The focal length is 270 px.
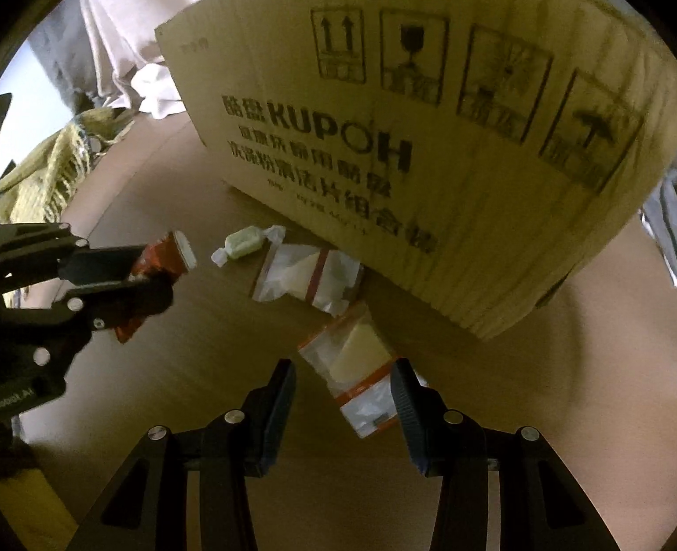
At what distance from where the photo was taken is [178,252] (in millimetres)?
126

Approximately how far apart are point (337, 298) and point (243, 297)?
0.196 ft

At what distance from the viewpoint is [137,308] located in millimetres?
107

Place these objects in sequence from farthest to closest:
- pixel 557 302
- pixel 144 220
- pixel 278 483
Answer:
pixel 144 220
pixel 557 302
pixel 278 483

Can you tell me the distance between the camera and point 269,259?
17.2 cm

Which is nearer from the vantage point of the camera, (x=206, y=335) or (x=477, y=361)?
(x=477, y=361)

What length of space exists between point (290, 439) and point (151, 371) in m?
0.11

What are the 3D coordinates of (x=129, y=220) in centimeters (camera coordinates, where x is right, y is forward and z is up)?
(-22.4, 22.3, 6.3)

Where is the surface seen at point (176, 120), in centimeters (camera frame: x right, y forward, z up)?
(-26.0, 32.6, 25.3)

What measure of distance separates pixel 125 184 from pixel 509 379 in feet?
1.47

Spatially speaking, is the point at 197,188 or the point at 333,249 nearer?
the point at 333,249

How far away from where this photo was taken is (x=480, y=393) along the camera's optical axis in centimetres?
12.2

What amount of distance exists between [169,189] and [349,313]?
0.23m

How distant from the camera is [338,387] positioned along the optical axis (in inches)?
5.20

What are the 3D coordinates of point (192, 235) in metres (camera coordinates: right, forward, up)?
(-0.117, 0.194, 0.033)

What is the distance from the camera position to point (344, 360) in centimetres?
13.8

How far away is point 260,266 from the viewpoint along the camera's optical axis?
0.17 meters

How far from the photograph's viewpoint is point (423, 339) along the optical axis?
140mm

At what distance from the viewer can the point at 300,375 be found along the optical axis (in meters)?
0.14

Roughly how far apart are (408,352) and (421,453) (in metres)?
0.07

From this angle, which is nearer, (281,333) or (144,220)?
(281,333)

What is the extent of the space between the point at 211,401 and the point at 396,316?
0.393ft

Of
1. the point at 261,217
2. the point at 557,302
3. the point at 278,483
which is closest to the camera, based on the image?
the point at 278,483
